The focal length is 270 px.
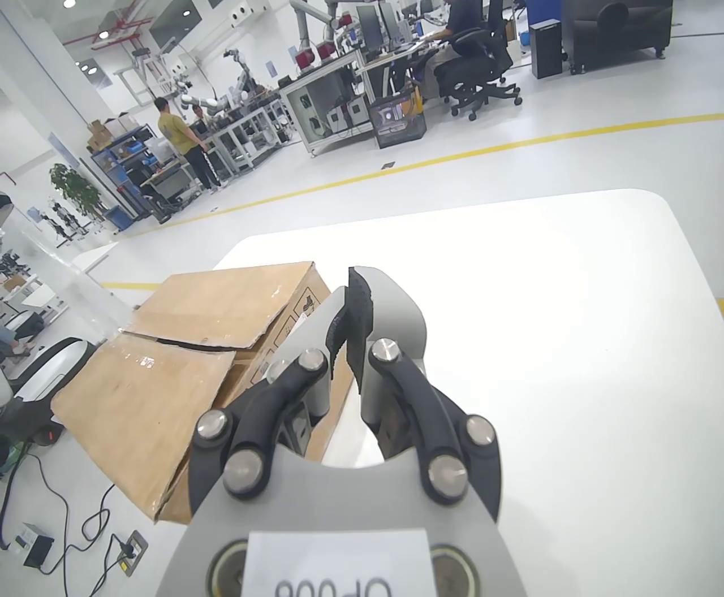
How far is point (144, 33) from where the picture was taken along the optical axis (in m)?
5.000

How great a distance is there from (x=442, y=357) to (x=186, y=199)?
562.2 cm

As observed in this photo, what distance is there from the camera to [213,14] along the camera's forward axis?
14.370 feet

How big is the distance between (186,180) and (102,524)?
510.4cm

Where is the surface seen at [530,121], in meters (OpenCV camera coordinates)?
(1.374, -1.284, 1.969)

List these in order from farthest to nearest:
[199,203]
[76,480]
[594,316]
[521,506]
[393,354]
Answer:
[199,203], [76,480], [594,316], [521,506], [393,354]

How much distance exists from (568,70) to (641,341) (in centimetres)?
359.9

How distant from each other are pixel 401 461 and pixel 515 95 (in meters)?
3.164

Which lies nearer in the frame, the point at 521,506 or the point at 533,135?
the point at 521,506

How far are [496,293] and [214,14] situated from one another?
682.8 centimetres

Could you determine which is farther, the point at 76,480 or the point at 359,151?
the point at 359,151

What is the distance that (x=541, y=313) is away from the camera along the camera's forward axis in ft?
1.039

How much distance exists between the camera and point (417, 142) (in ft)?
8.306

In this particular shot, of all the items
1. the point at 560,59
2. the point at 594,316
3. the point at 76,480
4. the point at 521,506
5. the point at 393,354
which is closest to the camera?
the point at 393,354

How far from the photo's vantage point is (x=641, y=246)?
0.316 metres

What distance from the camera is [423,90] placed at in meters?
2.852

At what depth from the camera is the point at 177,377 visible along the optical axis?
24.0 centimetres

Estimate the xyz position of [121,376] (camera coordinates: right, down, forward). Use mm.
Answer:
(-244, 94, 277)

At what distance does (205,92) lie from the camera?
4576 millimetres

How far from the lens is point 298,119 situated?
333.7cm

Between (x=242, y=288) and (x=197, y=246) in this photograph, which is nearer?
(x=242, y=288)

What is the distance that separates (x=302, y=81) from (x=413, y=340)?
383.8 cm

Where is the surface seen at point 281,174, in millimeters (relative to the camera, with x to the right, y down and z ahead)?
(-956, -1537, 3622)
